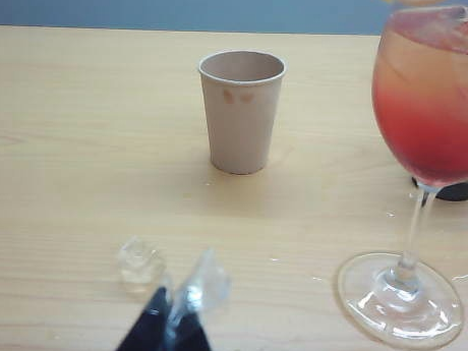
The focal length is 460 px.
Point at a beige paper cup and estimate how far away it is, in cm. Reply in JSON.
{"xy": [240, 83], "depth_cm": 35.8}
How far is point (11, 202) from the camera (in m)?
0.373
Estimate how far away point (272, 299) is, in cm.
29.0
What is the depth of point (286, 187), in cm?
39.5
